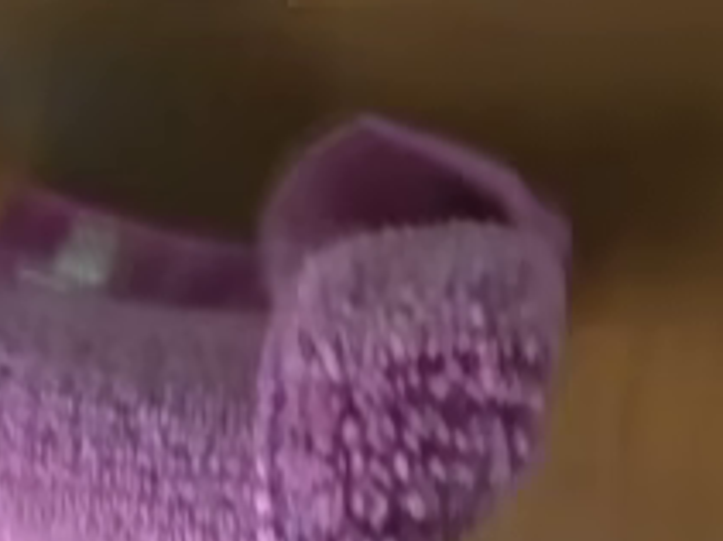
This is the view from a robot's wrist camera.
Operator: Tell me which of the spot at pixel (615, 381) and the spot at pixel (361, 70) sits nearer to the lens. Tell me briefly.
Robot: The spot at pixel (615, 381), by the look of it.
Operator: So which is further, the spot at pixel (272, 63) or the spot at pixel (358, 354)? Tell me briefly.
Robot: I think the spot at pixel (272, 63).
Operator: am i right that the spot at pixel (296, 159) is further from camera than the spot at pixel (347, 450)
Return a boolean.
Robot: True
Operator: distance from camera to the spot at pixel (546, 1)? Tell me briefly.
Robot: Close to 34 cm.
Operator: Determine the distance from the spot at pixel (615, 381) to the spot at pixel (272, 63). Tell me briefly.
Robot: My estimate is 16 cm.
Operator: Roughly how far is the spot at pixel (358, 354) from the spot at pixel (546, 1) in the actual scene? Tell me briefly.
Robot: About 28 cm apart.
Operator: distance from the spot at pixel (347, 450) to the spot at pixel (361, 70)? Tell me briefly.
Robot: Best guess: 29 cm.
